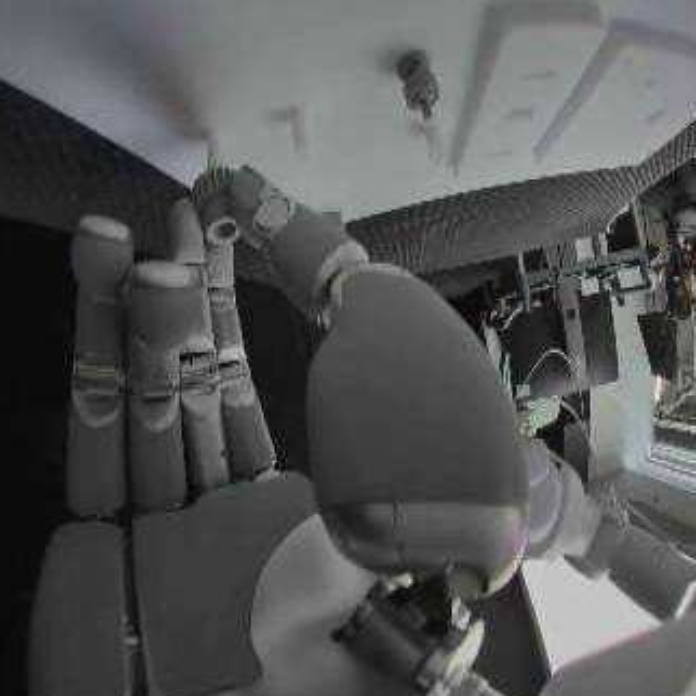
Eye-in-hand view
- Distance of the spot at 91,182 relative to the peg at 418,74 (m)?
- 0.169 m.
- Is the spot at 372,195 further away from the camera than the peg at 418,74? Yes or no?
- Yes.
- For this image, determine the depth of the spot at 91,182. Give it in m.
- 0.106 m.
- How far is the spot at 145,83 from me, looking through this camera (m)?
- 0.068 m.
